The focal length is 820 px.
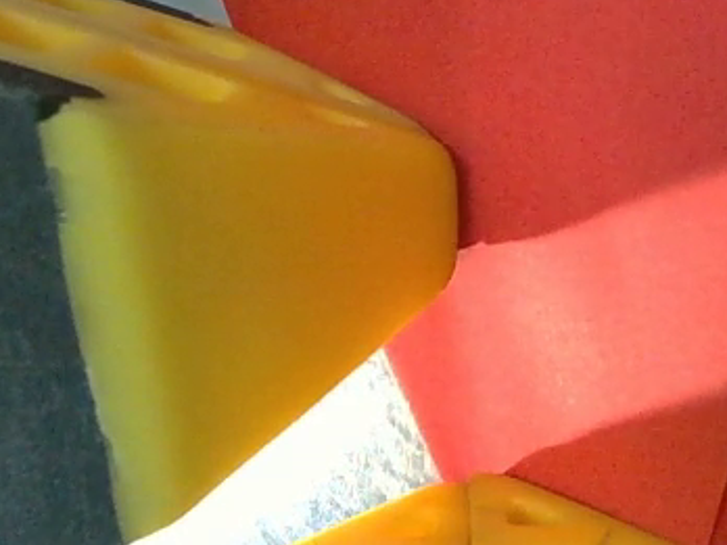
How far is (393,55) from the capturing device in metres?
0.082

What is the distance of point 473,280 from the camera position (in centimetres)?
8.3

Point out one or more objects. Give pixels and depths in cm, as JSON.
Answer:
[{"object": "paper", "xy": [627, 128], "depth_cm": 6.3}]

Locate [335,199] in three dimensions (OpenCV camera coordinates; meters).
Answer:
(-0.002, -0.006, 0.069)

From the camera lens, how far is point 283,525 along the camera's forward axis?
141 millimetres

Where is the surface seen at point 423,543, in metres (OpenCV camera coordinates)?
(0.006, 0.025, 0.077)

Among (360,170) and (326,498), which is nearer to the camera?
(360,170)

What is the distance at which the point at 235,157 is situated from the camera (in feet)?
0.204

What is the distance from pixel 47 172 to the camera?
56 millimetres

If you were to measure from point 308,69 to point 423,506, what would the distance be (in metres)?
0.049

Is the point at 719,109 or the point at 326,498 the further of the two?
the point at 326,498

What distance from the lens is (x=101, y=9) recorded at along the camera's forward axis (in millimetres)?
87

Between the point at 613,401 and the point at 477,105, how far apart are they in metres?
0.030

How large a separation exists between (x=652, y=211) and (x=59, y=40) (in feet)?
0.166

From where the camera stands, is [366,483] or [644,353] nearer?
[644,353]

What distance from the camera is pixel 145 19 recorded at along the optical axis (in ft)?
0.287

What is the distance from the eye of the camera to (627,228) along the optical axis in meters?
0.066
